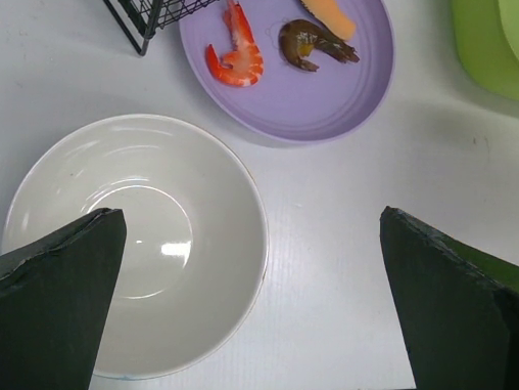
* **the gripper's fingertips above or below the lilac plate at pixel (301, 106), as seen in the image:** below
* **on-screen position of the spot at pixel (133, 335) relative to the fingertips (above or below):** below
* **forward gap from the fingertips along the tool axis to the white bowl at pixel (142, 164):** 10.7 centimetres
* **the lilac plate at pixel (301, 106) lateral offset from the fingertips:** right: 4.1 centimetres
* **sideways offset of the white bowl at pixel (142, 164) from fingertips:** left: 7.5 centimetres
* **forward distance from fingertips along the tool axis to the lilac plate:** 20.5 centimetres
